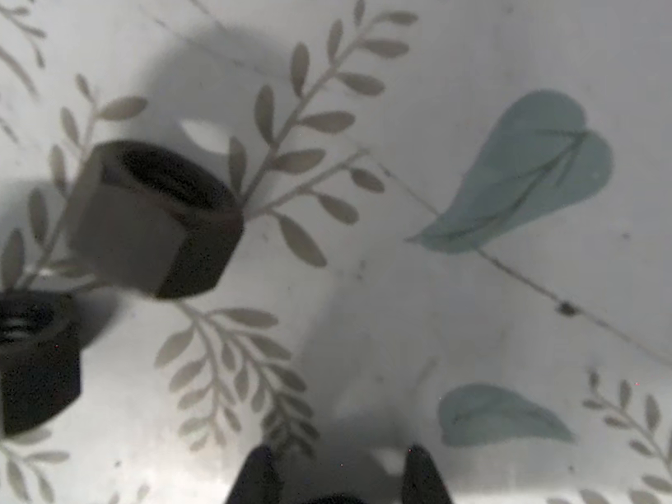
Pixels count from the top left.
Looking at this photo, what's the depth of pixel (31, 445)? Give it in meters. 0.104
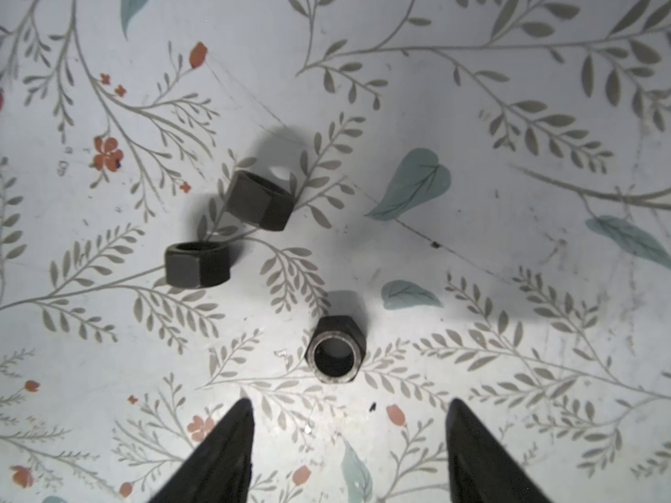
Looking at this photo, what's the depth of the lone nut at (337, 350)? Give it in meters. 0.125
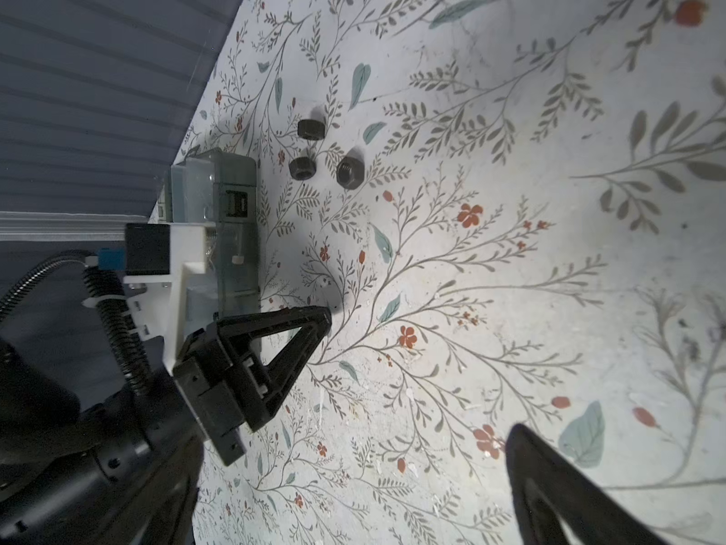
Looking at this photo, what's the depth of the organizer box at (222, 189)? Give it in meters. 0.320
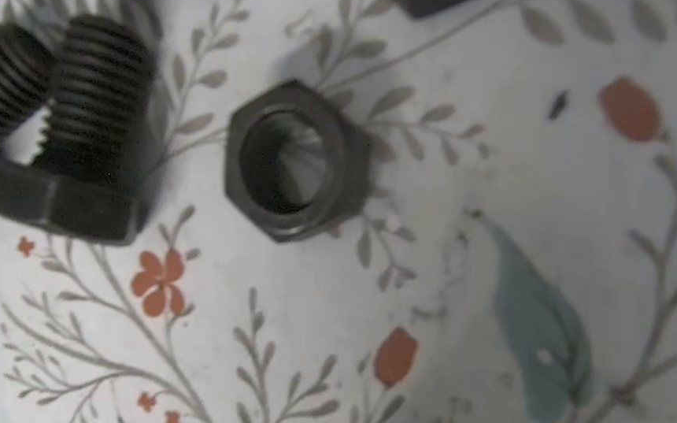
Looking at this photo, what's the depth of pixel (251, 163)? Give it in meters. 0.087
